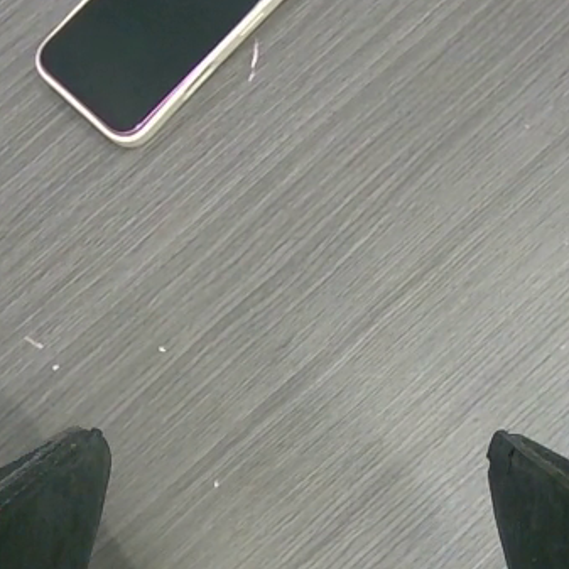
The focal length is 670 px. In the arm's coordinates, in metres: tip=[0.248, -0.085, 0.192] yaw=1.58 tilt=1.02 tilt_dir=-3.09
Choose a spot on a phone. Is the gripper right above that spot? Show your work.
Phone: at (164, 17)
Where the gripper would land: (324, 450)
Offset right in the picture ≈ -0.081 m
Offset up in the picture ≈ 0.223 m
Picture right, in the arm's axes = (cos(yaw), sin(yaw)) = (cos(1.58), sin(1.58)) = (-0.009, 1.000)
Picture up, in the arm's axes = (-sin(yaw), cos(yaw)) = (-1.000, -0.009)
Move = offset right × picture right + offset up × picture up = -0.081 × (-0.009, 1.000) + 0.223 × (-1.000, -0.009) = (-0.222, -0.083) m
New position = tip + move = (0.248, -0.085) + (-0.222, -0.083) = (0.026, -0.168) m
Length of the move = √((-0.222)² + (-0.083)²) = 0.237 m
Lined up (within 0.02 m)? 0.237 ≥ 0.02, so no
